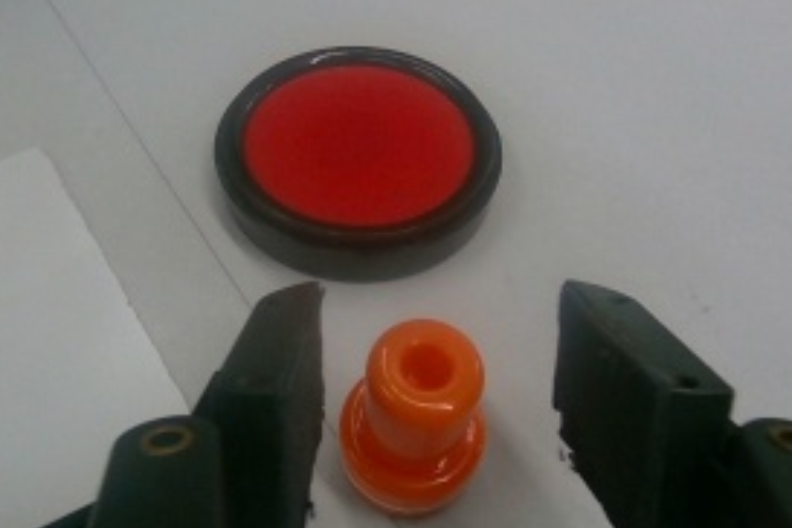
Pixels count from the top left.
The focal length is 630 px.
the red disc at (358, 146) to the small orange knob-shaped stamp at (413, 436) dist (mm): 81
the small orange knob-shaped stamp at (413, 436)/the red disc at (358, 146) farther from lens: red disc
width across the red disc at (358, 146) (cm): 5.4
